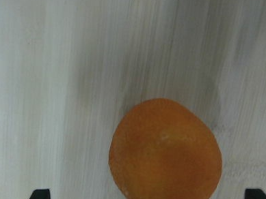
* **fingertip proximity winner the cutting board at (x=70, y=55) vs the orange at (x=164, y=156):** The orange
